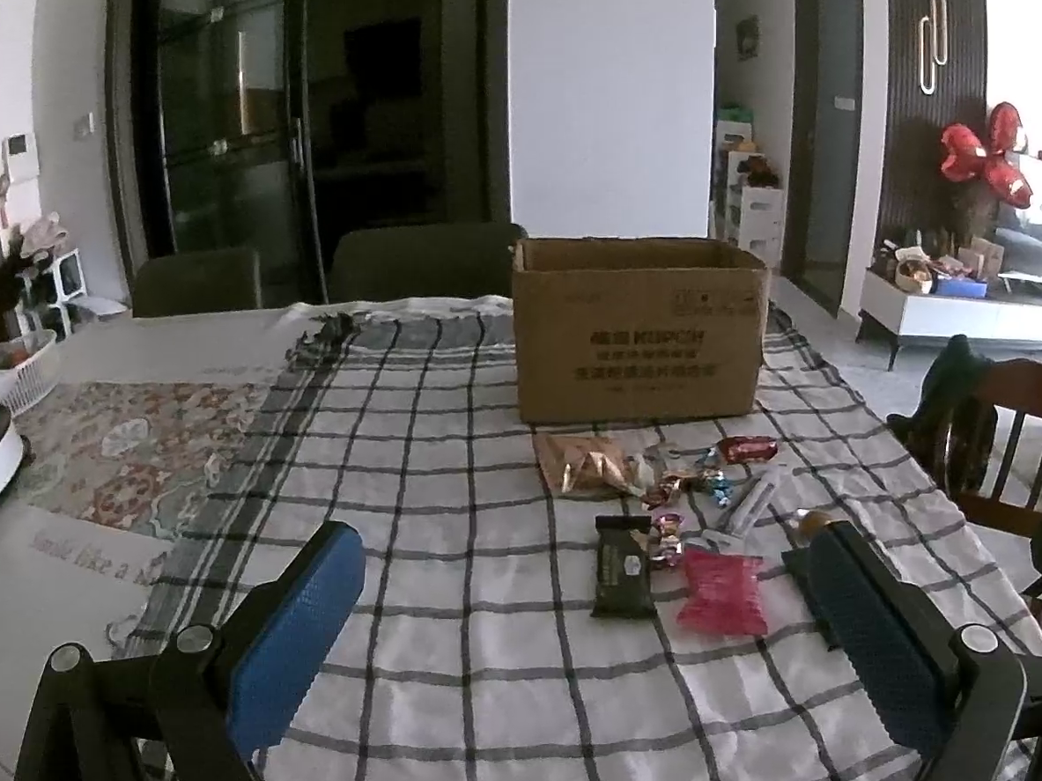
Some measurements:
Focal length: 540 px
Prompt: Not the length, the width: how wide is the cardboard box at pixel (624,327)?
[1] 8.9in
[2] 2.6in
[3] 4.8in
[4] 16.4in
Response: 1

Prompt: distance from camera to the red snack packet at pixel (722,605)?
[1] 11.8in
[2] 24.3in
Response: 1

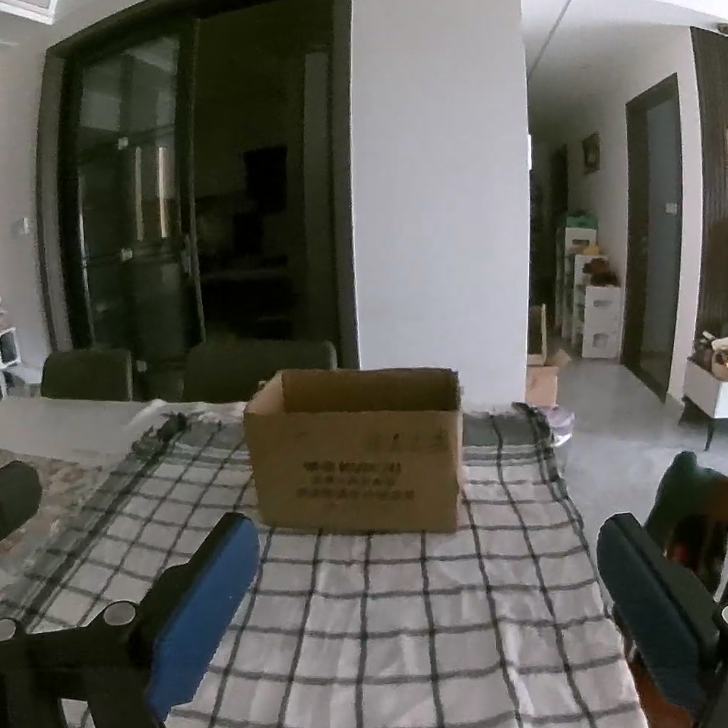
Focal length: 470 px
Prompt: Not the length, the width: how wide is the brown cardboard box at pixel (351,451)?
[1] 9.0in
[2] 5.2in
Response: 1

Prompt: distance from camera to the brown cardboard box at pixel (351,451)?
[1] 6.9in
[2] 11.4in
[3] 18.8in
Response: 3

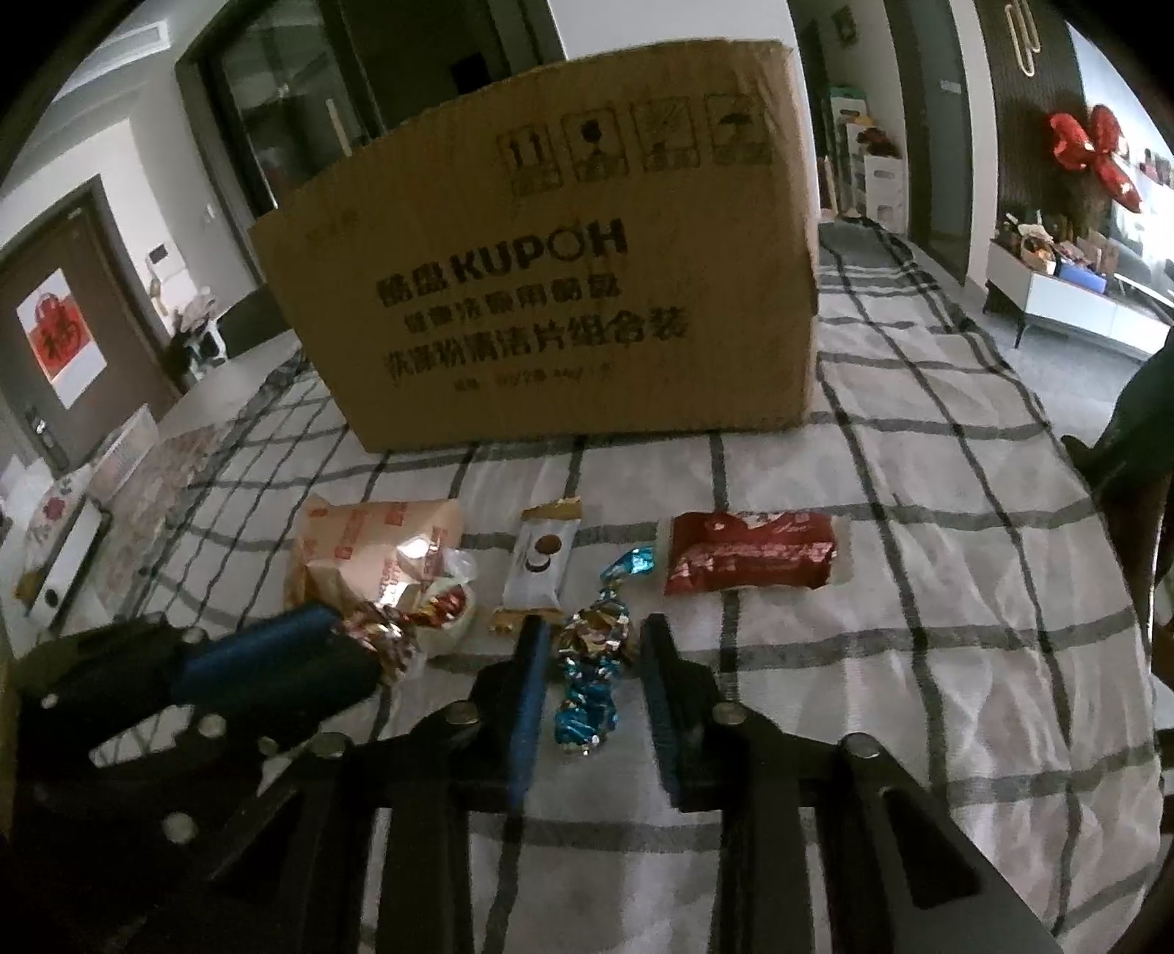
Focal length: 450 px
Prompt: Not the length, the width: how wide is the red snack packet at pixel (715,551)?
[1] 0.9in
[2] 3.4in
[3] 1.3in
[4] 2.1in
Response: 1

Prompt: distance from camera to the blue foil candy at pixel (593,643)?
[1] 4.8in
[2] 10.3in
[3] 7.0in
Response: 1

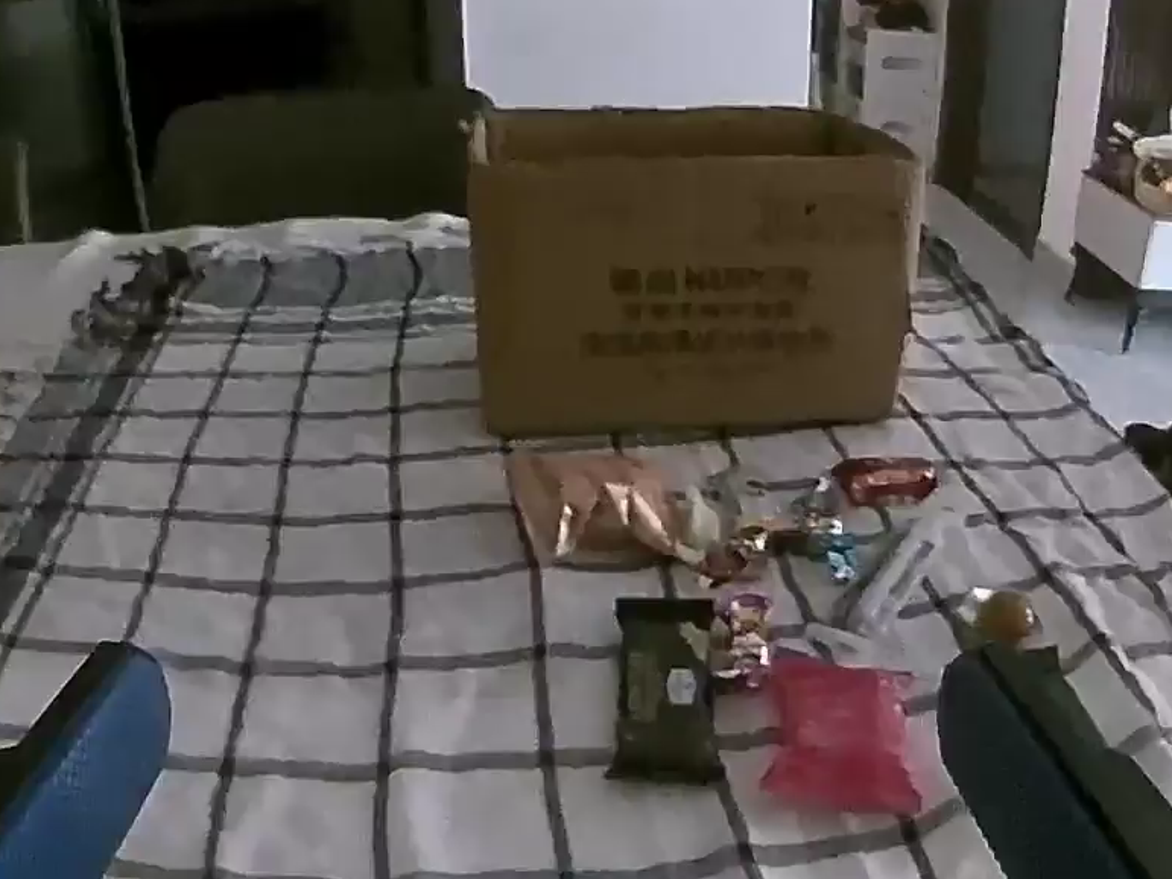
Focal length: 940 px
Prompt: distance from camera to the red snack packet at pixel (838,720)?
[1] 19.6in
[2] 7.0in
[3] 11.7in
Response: 3

